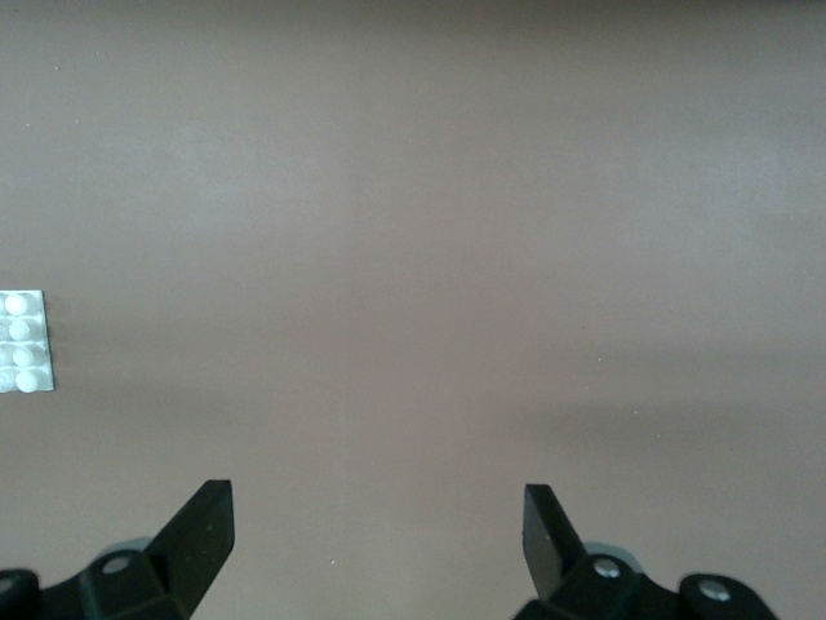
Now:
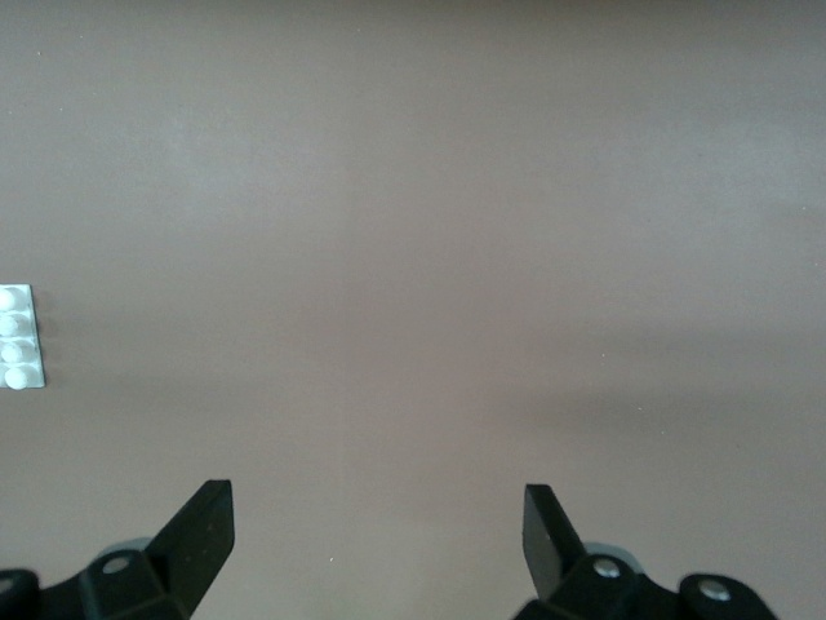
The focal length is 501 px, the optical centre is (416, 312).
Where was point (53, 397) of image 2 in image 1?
[62, 400]
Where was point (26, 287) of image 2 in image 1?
[38, 293]
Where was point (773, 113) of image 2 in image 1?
[760, 126]
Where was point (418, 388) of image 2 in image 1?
[419, 391]
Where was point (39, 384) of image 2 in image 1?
[48, 387]
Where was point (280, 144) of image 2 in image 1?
[287, 154]
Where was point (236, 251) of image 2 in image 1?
[243, 258]
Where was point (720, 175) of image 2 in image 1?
[711, 185]
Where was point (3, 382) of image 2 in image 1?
[13, 385]
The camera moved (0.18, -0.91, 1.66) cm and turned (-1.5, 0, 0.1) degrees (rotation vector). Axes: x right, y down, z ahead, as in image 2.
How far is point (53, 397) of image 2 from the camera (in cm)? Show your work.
Match in image 1: (62, 400)
Lens distortion: small
Corrected for the turn = (62, 400) rotated by (1.5, 0, -0.1) degrees = (64, 387)
Disparity in x = 64 - 53 = 11 px
Pixels from centre = 64 - 416 = -352 px
Depth = (focal length * move right - pixels from centre * move ahead) / disparity = (501 * 0.18 - (-352) * 1.66) / 11 = (90.18 - (-584.32)) / 11 = 674.5 / 11 = 61.3 cm
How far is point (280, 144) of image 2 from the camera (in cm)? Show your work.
Match in image 1: (287, 154)
Lens distortion: small
Corrected for the turn = (287, 154) rotated by (1.5, 0, -0.1) degrees = (286, 140)
Disparity in x = 286 - 280 = 6 px, too small to triangulate
Estimated depth: about 55.2 cm
